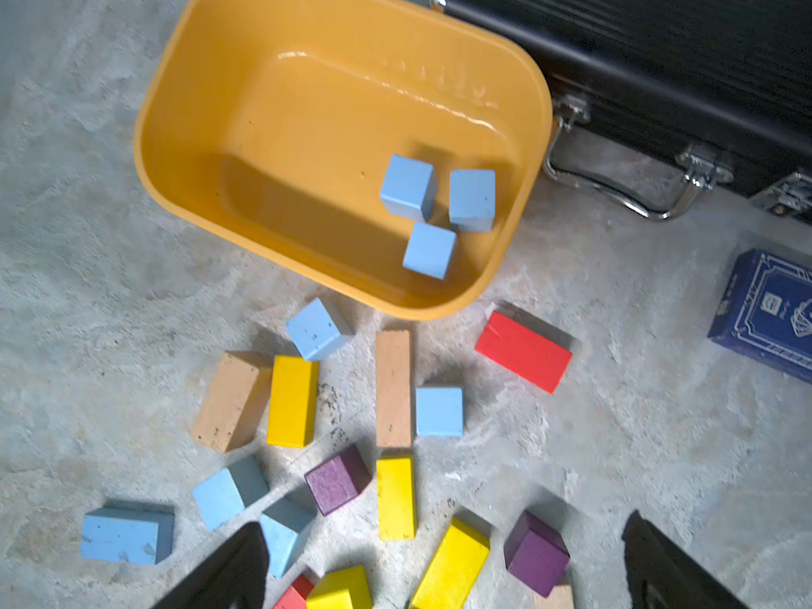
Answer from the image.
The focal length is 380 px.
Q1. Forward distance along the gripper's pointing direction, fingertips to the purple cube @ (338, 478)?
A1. 11.8 centimetres from the fingertips.

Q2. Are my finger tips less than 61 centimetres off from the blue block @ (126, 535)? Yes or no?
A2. Yes

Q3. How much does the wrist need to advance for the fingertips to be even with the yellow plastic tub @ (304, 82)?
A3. 28.1 centimetres more.

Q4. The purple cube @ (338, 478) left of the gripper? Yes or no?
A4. Yes

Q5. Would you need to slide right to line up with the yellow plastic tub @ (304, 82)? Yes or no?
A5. No

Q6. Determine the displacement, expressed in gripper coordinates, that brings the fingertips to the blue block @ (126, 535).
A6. In the gripper frame, the offset from the fingertips to the blue block @ (126, 535) is 22.6 centimetres to the left, 16.3 centimetres down and 11.9 centimetres forward.

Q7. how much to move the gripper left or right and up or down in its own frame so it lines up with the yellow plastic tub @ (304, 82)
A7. It's 10.6 centimetres to the left and 11.2 centimetres up.

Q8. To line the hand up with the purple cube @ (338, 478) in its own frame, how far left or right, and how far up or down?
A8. The in-plane displacement from the gripper axis to the purple cube @ (338, 478) amounts to 6.5 centimetres to the left and 10.8 centimetres down.

